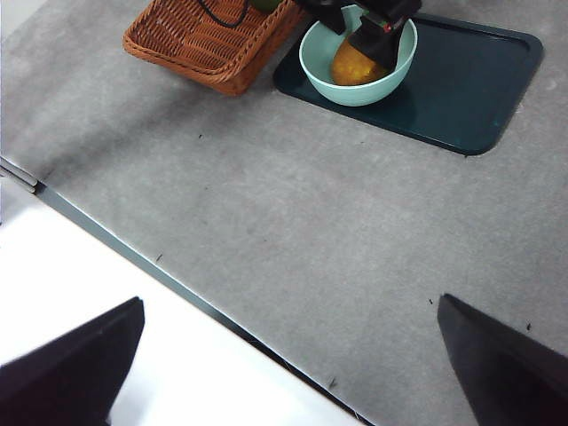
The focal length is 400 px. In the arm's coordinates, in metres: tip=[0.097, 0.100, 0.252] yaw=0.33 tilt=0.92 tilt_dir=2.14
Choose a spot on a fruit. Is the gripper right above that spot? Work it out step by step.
Fruit: at (352, 67)
Spot straight below the gripper: (375, 390)
Gap right in the image ~ 0.009 m, ignoring height (the point only appears left of the landing spot because of the viewpoint)
Gap up in the image ~ 0.302 m
Image right, in the arm's axes = (cos(yaw), sin(yaw)) = (cos(0.33), sin(0.33)) = (0.946, 0.324)
Image up, in the arm's axes = (-sin(yaw), cos(yaw)) = (-0.324, 0.946)
Move = gap right * image right + gap up * image up = 0.009 * (0.946, 0.324) + 0.302 * (-0.324, 0.946) = (-0.089, 0.289) m
New position = tip + move = (0.097, 0.100) + (-0.089, 0.289) = (0.008, 0.389) m
Length of the move = sqrt((-0.089)**2 + 0.289**2) = 0.302 m
Lined up (within 0.02 m)? 0.302 >= 0.02, so no
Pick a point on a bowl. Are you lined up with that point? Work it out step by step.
Bowl: at (355, 89)
Spot straight below the gripper: (375, 390)
Gap right in the image ~ 0.011 m, ignoring height (the point only appears left of the landing spot because of the viewpoint)
Gap up in the image ~ 0.263 m
Image right, in the arm's axes = (cos(yaw), sin(yaw)) = (cos(0.33), sin(0.33)) = (0.946, 0.324)
Image up, in the arm's axes = (-sin(yaw), cos(yaw)) = (-0.324, 0.946)
Move = gap right * image right + gap up * image up = 0.011 * (0.946, 0.324) + 0.263 * (-0.324, 0.946) = (-0.075, 0.252) m
New position = tip + move = (0.097, 0.100) + (-0.075, 0.252) = (0.022, 0.352) m
Length of the move = sqrt((-0.075)**2 + 0.252**2) = 0.263 m
Lined up (within 0.02 m)? 0.263 >= 0.02, so no
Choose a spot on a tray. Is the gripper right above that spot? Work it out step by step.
Tray: at (470, 89)
Spot straight below the gripper: (375, 390)
Gap right in the image ~ 0.124 m
Gap up in the image ~ 0.285 m
Image right, in the arm's axes = (cos(yaw), sin(yaw)) = (cos(0.33), sin(0.33)) = (0.946, 0.324)
Image up, in the arm's axes = (-sin(yaw), cos(yaw)) = (-0.324, 0.946)
Move = gap right * image right + gap up * image up = 0.124 * (0.946, 0.324) + 0.285 * (-0.324, 0.946) = (0.025, 0.310) m
New position = tip + move = (0.097, 0.100) + (0.025, 0.310) = (0.122, 0.410) m
Length of the move = sqrt(0.025**2 + 0.310**2) = 0.311 m
Lined up (within 0.02 m)? 0.311 >= 0.02, so no
